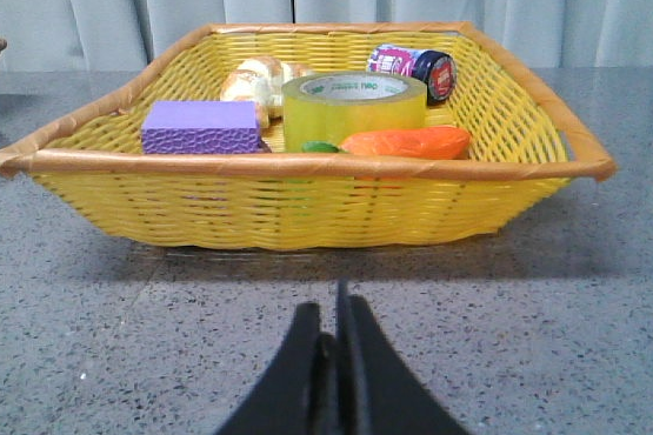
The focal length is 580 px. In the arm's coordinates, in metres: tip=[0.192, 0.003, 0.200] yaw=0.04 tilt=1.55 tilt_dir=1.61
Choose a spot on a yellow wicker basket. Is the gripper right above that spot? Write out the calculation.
Yellow wicker basket: at (301, 200)
Going straight down, the gripper lands: below the image
Error right in the image ≈ -0.016 m
Error up in the image ≈ 0.161 m
Image right, in the arm's axes = (cos(yaw), sin(yaw)) = (cos(0.04), sin(0.04)) = (0.999, 0.040)
Image up, in the arm's axes = (-sin(yaw), cos(yaw)) = (-0.040, 0.999)
Move = error right × image right + error up × image up = -0.016 × (0.999, 0.040) + 0.161 × (-0.040, 0.999) = (-0.022, 0.160) m
Goal = tip + move = (0.192, 0.003) + (-0.022, 0.160) = (0.170, 0.163) m
Length of the move = √((-0.022)² + 0.160²) = 0.162 m
Lined up (within 0.02 m)? 0.162 ≥ 0.02, so no
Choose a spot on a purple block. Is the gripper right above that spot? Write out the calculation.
Purple block: at (201, 127)
Going straight down, the gripper lands: below the image
Error right in the image ≈ -0.067 m
Error up in the image ≈ 0.199 m
Image right, in the arm's axes = (cos(yaw), sin(yaw)) = (cos(0.04), sin(0.04)) = (0.999, 0.040)
Image up, in the arm's axes = (-sin(yaw), cos(yaw)) = (-0.040, 0.999)
Move = error right × image right + error up × image up = -0.067 × (0.999, 0.040) + 0.199 × (-0.040, 0.999) = (-0.075, 0.196) m
Goal = tip + move = (0.192, 0.003) + (-0.075, 0.196) = (0.117, 0.199) m
Length of the move = √((-0.075)² + 0.196²) = 0.210 m
Lined up (within 0.02 m)? 0.210 ≥ 0.02, so no
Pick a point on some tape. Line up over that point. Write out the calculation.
Tape: at (354, 109)
Going straight down, the gripper lands: below the image
Error right in the image ≈ 0.017 m
Error up in the image ≈ 0.288 m
Image right, in the arm's axes = (cos(yaw), sin(yaw)) = (cos(0.04), sin(0.04)) = (0.999, 0.040)
Image up, in the arm's axes = (-sin(yaw), cos(yaw)) = (-0.040, 0.999)
Move = error right × image right + error up × image up = 0.017 × (0.999, 0.040) + 0.288 × (-0.040, 0.999) = (0.005, 0.288) m
Goal = tip + move = (0.192, 0.003) + (0.005, 0.288) = (0.197, 0.291) m
Length of the move = √(0.005² + 0.288²) = 0.288 m
Lined up before the move (within 0.02 m)? 0.288 ≥ 0.02, so no
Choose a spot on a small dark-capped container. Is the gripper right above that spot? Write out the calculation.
Small dark-capped container: at (417, 66)
Going straight down, the gripper lands: below the image
Error right in the image ≈ 0.082 m
Error up in the image ≈ 0.441 m
Image right, in the arm's axes = (cos(yaw), sin(yaw)) = (cos(0.04), sin(0.04)) = (0.999, 0.040)
Image up, in the arm's axes = (-sin(yaw), cos(yaw)) = (-0.040, 0.999)
Move = error right × image right + error up × image up = 0.082 × (0.999, 0.040) + 0.441 × (-0.040, 0.999) = (0.064, 0.444) m
Goal = tip + move = (0.192, 0.003) + (0.064, 0.444) = (0.256, 0.447) m
Length of the move = √(0.064² + 0.444²) = 0.449 m
Lined up (within 0.02 m)? 0.449 ≥ 0.02, so no
